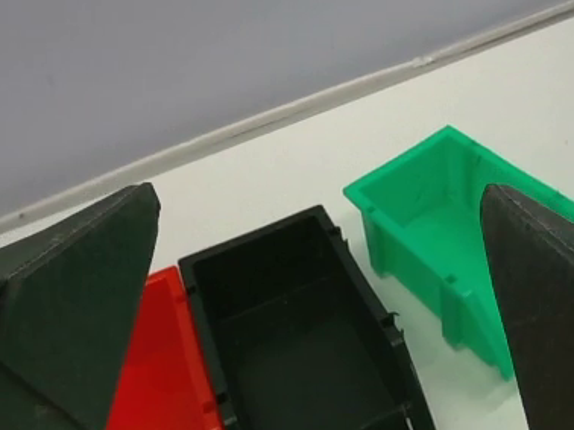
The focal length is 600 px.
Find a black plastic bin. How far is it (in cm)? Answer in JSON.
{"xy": [309, 360], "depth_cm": 45.0}
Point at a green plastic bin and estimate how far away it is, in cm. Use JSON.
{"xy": [416, 204], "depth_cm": 53.6}
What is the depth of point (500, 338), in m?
0.404
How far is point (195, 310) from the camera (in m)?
0.410
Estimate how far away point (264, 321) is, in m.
0.482
